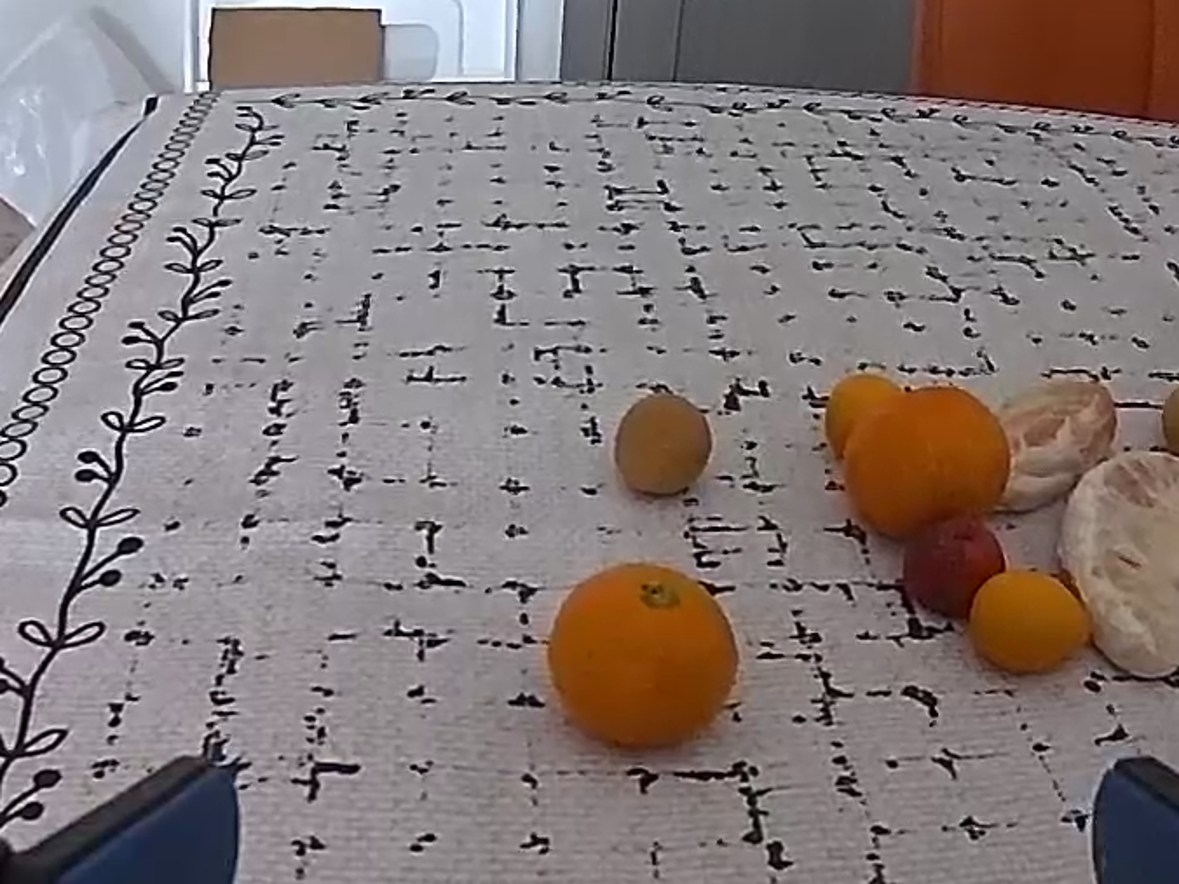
How far is the orange located at (642,639) from the patterned cloth located at (264,482)? Answer: 127 mm
How wide is the orange located at (642,639) where the fingers would close on it? Answer: 38 mm
please estimate depth for the patterned cloth Answer: 326 mm
